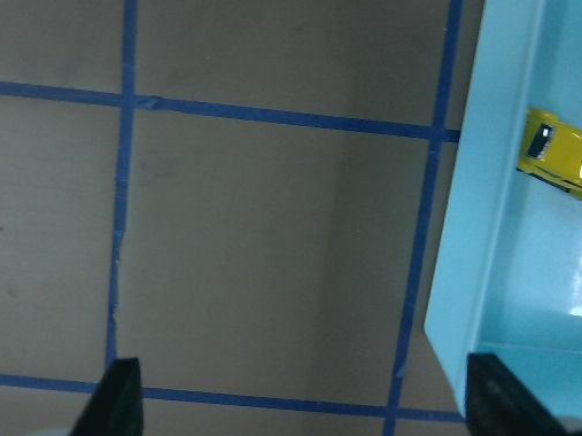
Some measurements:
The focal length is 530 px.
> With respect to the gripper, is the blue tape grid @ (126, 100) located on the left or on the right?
left
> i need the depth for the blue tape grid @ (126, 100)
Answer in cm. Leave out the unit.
40.2
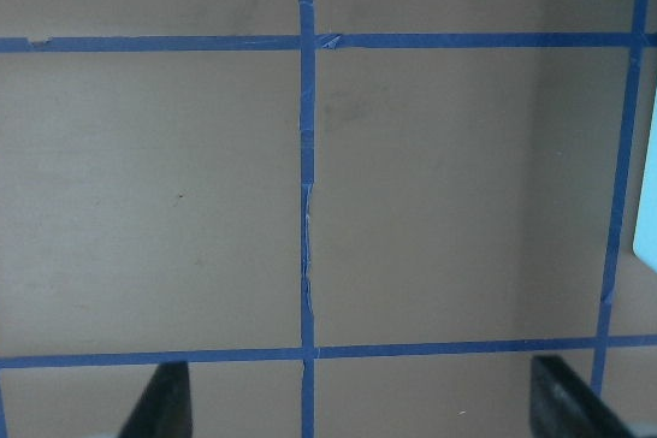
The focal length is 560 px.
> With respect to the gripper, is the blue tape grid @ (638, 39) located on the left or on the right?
right
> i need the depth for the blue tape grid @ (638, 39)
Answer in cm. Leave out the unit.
40.1
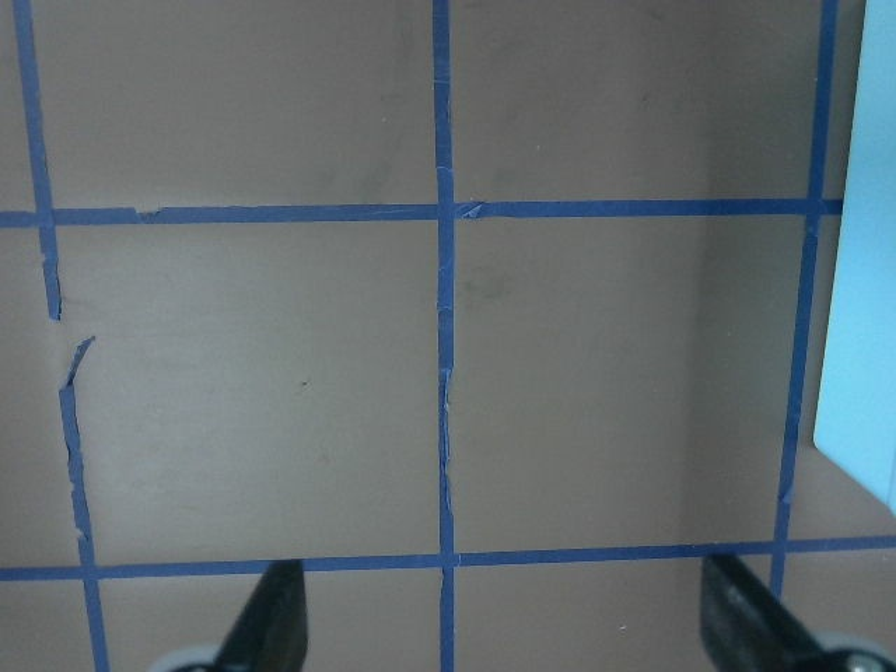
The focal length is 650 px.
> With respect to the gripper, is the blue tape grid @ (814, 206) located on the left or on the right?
right
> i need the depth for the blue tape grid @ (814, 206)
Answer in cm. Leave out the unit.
41.7
